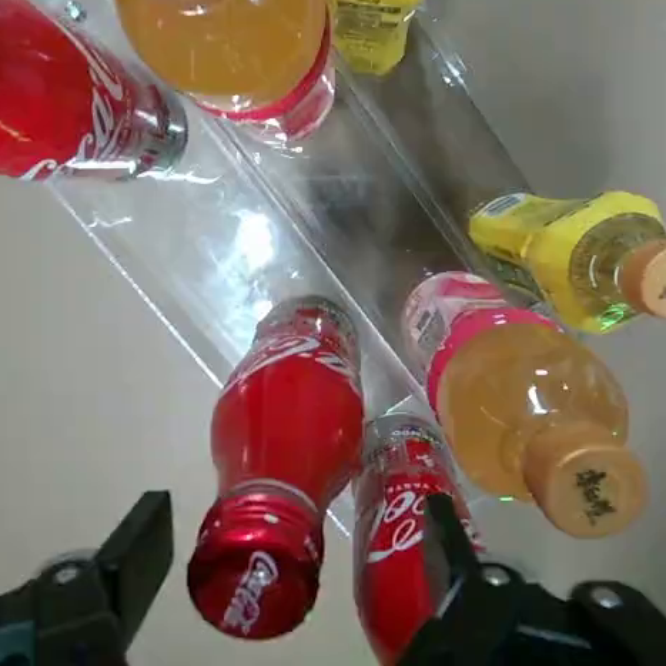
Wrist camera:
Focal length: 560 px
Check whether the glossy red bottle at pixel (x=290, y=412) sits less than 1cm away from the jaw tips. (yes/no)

No

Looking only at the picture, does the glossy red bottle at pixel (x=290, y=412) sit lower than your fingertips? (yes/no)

No

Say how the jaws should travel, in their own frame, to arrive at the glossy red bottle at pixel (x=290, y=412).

Left: 0.3cm, up: 2.7cm, forward: 0.6cm

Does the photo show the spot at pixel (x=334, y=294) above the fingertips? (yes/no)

Yes

